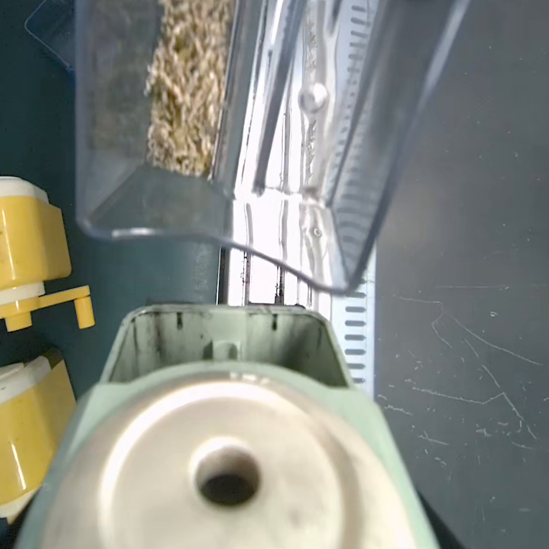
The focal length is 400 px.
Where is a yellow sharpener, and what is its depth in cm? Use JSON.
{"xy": [7, 220], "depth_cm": 23.0}
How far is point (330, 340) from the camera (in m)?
0.086
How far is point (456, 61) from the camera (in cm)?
36.8
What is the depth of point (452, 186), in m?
0.355
